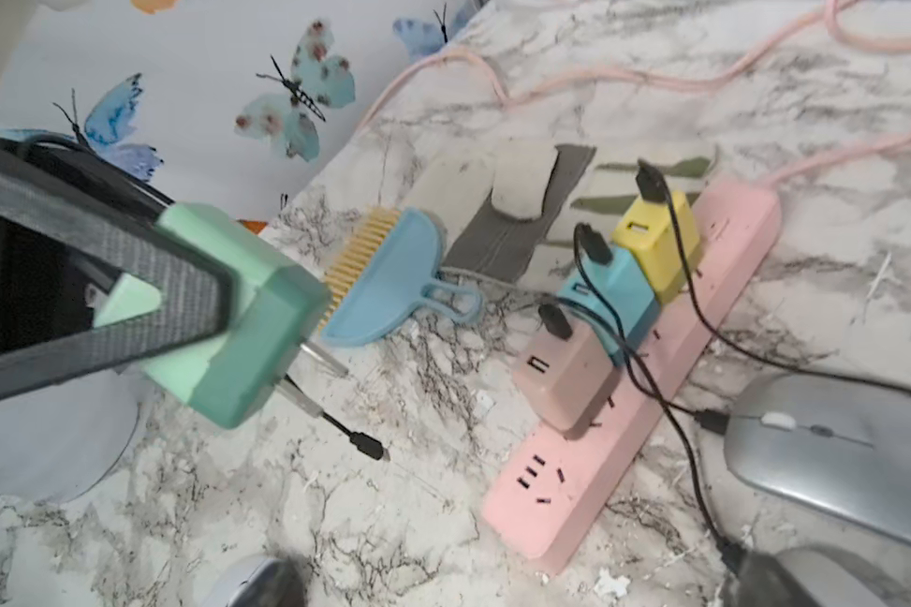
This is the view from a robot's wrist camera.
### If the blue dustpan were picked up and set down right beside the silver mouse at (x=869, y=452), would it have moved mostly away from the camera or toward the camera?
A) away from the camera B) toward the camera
B

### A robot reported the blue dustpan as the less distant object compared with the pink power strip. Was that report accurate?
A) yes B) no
B

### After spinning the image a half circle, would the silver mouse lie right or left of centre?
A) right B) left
B

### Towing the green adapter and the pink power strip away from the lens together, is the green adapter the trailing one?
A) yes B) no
A

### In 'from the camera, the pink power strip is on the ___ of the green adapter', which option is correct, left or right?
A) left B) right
B

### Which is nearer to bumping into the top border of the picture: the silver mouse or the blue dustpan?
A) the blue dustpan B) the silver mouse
A

